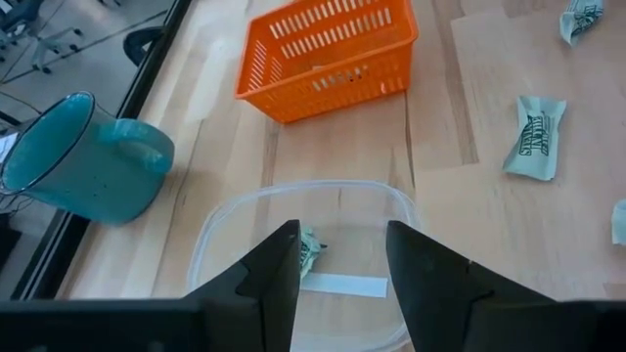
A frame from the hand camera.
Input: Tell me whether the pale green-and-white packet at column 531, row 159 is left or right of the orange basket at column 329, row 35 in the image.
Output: right
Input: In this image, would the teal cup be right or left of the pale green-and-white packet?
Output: left
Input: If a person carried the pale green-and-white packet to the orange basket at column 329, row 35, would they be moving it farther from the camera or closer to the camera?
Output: farther
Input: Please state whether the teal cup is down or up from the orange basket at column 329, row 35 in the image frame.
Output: down
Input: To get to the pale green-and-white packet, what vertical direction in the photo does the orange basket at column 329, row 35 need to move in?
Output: down
